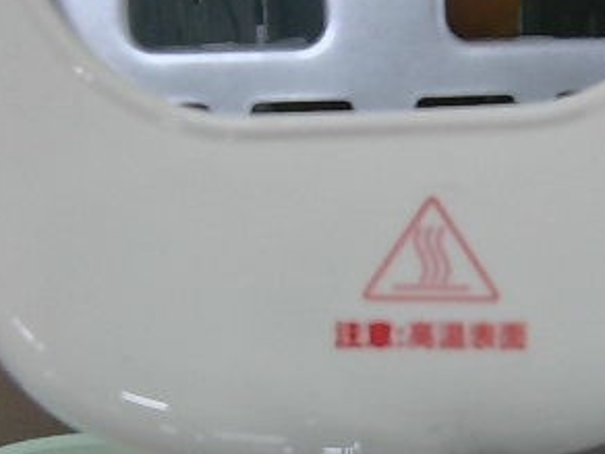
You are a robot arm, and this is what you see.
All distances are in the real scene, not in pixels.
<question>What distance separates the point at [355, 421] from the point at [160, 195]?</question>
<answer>about 3.9 cm</answer>
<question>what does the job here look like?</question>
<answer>looking closely at a white appliance</answer>
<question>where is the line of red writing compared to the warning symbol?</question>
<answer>the red writing is just below the warning symbol.</answer>
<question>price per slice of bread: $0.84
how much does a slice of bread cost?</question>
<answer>$0.84 per slice</answer>
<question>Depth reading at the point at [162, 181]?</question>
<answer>about 12.9 cm</answer>
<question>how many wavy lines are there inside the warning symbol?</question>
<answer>there are three wavy lines inside it.</answer>
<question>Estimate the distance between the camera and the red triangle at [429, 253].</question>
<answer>about 12.6 cm</answer>
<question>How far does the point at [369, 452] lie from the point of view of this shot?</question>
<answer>about 12.8 cm</answer>
